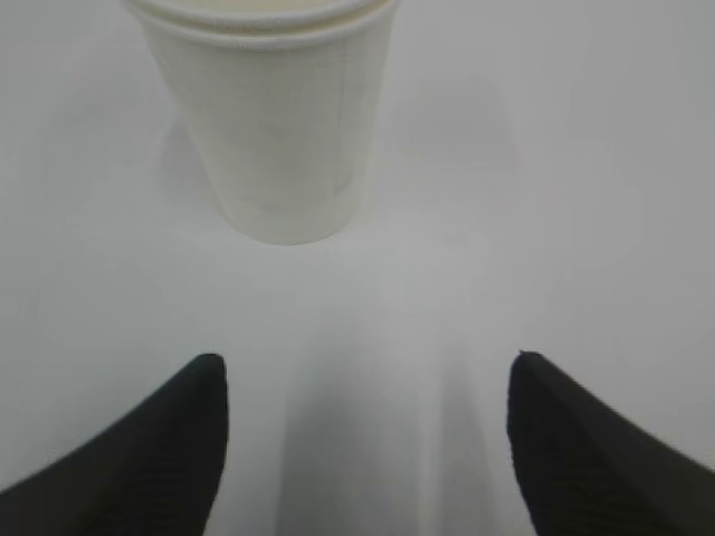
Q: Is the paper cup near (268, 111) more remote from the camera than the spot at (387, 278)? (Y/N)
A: N
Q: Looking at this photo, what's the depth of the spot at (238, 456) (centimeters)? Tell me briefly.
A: From the lens, the spot at (238, 456) is about 15.0cm away.
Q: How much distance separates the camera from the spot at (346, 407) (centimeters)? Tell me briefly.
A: The range from the camera to the spot at (346, 407) is 15.9cm.
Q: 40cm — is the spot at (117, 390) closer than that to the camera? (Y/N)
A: Y
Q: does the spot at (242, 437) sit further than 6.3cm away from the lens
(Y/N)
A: Y
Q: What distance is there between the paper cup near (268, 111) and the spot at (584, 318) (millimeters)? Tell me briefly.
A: The estimated distance from the spot at (584, 318) to the paper cup near (268, 111) is 119mm.
